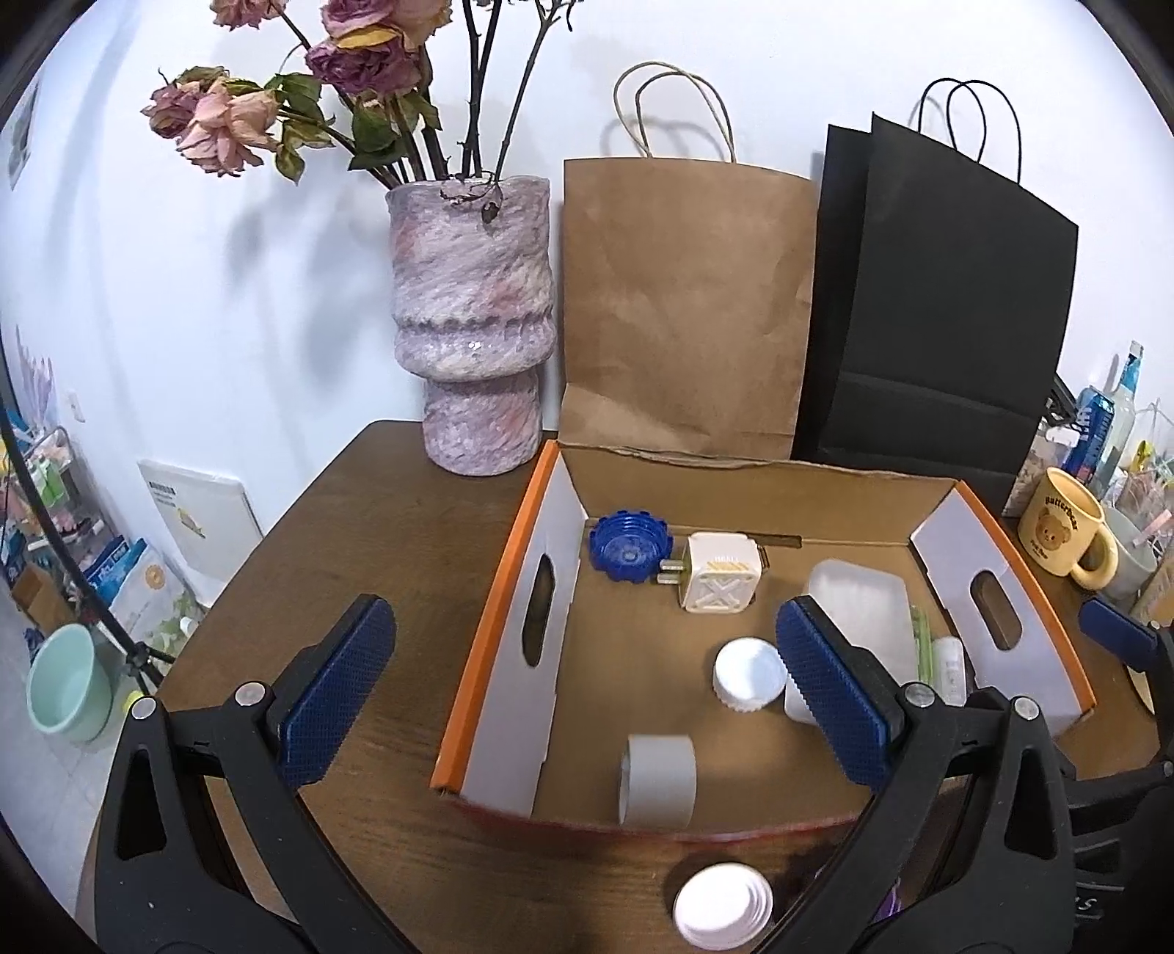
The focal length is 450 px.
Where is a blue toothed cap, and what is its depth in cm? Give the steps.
Position in the image: (629, 547)
Opposite edges: (588, 544), (672, 549)
Size in pixels = √((672 - 588)² + (549 - 544)²) = 84 px
True size ≈ 5.3 cm
Depth = focal length · true size / size in pixels = 450 · 5.3 / 84 = 28.4 cm
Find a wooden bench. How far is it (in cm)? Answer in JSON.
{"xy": [353, 529], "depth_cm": 31.2}
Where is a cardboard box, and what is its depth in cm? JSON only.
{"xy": [507, 632], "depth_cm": 17.7}
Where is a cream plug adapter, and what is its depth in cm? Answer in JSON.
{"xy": [717, 582], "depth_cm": 24.3}
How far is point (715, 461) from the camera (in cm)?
28.8
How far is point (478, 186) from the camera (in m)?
0.239
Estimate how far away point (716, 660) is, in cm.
21.4
